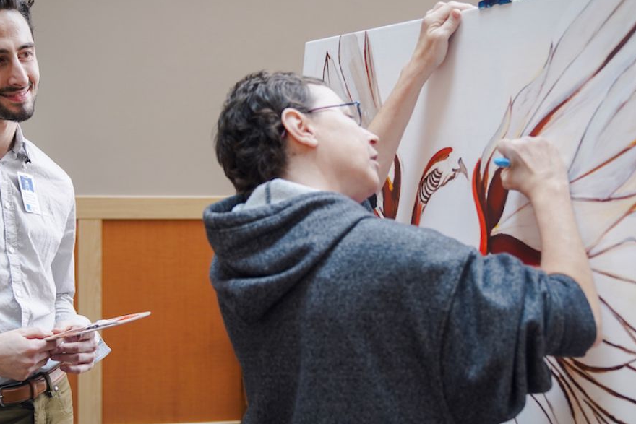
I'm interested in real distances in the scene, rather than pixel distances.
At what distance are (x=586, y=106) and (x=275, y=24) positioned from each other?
9.06ft

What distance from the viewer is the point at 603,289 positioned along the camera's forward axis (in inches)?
49.7

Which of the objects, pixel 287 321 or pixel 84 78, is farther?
pixel 84 78

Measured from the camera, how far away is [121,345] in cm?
366

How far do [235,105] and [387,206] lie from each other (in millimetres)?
643

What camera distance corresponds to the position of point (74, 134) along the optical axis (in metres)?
3.69

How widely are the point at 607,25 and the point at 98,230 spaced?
9.30 ft

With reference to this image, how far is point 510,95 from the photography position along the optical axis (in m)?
1.46

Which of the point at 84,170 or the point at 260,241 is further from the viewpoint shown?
the point at 84,170

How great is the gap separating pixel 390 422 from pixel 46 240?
1074 millimetres

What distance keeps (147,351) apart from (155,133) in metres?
1.05

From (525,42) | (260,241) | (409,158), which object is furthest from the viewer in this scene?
(409,158)

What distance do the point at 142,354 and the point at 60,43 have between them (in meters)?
1.50

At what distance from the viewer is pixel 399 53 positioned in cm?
174

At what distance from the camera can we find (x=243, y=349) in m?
1.22

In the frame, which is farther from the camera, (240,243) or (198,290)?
(198,290)

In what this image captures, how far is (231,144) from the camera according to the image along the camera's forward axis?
4.25 ft

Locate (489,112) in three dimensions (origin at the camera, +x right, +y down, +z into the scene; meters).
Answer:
(0.33, -0.19, 1.50)

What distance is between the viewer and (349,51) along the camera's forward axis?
76.5 inches

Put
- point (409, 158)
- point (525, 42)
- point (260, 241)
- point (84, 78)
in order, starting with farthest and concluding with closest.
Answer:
1. point (84, 78)
2. point (409, 158)
3. point (525, 42)
4. point (260, 241)

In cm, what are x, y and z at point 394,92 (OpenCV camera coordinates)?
(16, -25, 166)

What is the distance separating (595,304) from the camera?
1.10 meters

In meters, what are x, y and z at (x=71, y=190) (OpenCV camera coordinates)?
(-0.64, -0.06, 2.02)
